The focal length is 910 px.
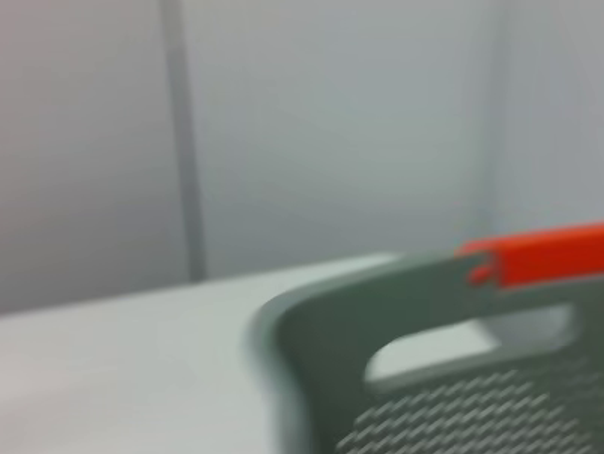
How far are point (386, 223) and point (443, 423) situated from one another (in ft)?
1.405

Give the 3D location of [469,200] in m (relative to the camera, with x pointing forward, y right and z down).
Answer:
(0.858, 0.159, -0.025)

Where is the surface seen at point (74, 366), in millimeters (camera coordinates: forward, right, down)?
(635, -156, 96)

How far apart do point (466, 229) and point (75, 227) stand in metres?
0.358

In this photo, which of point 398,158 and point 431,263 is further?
point 398,158

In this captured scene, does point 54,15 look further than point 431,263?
Yes

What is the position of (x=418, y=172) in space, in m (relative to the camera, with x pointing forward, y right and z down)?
(0.831, 0.106, -0.050)

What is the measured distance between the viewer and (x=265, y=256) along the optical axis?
840 mm

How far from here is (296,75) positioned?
766mm

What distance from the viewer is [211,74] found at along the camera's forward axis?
0.752 m

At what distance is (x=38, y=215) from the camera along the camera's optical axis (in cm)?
77.3

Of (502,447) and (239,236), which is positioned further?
(239,236)

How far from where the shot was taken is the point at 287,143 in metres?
0.793

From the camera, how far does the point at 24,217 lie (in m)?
0.772

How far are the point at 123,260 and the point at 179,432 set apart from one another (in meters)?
0.271

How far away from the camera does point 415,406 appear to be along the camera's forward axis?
42.1 cm

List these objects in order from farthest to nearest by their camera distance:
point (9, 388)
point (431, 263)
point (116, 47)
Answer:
point (116, 47), point (9, 388), point (431, 263)

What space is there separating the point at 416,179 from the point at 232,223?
173 millimetres

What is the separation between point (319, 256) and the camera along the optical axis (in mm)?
852

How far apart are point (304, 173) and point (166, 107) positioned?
0.133 m

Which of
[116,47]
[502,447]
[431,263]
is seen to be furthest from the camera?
[116,47]

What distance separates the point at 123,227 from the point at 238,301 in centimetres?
14.8

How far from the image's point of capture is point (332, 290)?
36.6 centimetres
